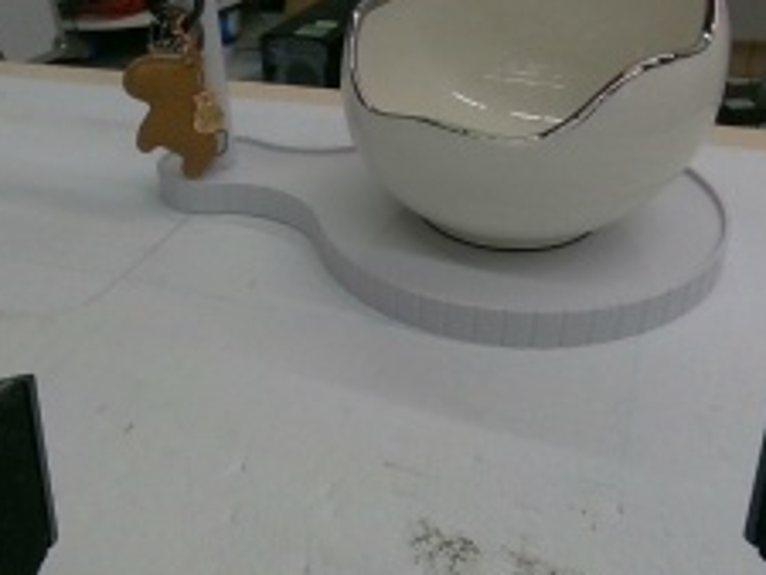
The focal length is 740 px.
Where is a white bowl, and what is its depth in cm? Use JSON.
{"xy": [539, 73], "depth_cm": 30.8}
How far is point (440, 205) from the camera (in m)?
0.26
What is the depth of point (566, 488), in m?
0.21
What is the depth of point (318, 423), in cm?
23.6
